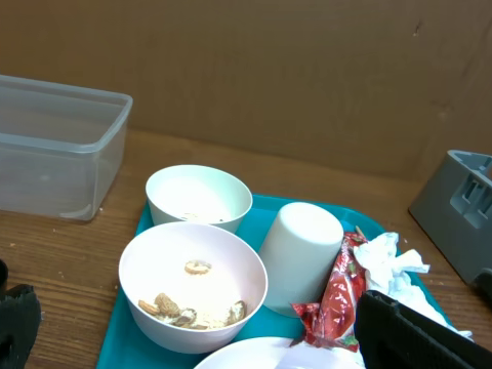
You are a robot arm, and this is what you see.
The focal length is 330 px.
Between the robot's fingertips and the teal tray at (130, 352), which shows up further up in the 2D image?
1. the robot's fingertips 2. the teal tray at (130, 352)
1.
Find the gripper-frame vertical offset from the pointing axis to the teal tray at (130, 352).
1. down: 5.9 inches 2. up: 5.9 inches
1.
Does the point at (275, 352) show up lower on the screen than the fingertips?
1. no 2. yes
2.
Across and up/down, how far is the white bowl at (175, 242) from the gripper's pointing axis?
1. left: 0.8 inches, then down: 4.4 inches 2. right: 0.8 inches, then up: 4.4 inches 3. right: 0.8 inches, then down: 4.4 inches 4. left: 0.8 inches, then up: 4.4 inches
1.
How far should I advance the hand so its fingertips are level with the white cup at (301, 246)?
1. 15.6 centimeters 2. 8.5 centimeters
1.
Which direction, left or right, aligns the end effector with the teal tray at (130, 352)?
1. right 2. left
2.
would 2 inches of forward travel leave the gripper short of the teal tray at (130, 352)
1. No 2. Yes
2.
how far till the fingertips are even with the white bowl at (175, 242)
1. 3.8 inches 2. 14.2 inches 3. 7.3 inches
3.
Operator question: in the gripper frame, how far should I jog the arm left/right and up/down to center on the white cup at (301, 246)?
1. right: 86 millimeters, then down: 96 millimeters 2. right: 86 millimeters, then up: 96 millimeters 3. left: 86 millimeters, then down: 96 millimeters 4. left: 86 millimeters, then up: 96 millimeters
1.
